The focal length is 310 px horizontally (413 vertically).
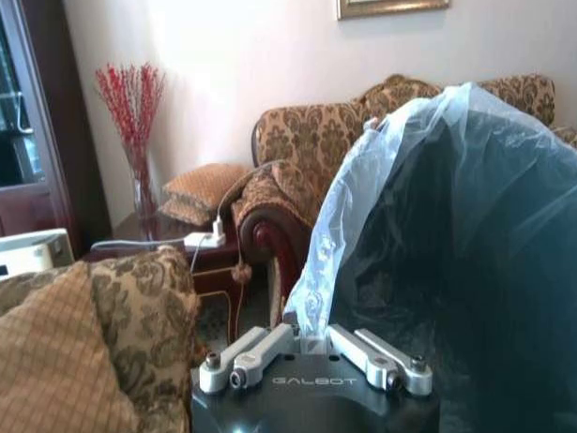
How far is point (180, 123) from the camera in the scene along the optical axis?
7.053ft

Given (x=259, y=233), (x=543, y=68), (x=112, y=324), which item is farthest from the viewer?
(x=543, y=68)

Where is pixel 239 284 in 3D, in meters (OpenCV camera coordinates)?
(-0.241, 0.252, 1.501)

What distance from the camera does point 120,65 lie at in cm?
205.0

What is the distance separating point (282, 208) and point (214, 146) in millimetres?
989

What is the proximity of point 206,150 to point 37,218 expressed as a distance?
3.467ft

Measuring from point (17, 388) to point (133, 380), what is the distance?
9.80 inches

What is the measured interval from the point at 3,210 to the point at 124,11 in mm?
1164

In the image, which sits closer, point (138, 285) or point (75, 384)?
point (75, 384)

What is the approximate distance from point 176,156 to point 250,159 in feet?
1.75

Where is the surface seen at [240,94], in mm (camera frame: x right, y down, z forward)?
(-338, -649, 2149)

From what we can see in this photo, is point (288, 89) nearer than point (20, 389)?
No

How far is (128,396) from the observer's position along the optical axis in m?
0.84

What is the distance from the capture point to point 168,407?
0.81 m

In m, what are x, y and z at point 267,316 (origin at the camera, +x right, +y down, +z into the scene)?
(-0.112, 0.405, 1.642)

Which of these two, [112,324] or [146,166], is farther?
[146,166]

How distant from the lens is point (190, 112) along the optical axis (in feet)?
7.03

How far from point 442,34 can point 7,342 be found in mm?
2626

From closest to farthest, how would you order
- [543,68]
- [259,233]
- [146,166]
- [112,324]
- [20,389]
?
[20,389] → [112,324] → [259,233] → [146,166] → [543,68]

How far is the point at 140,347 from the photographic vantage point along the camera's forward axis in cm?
85.9

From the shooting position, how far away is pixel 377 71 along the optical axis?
2.21m

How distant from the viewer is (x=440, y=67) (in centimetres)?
223.8

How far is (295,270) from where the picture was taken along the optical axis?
1453 millimetres
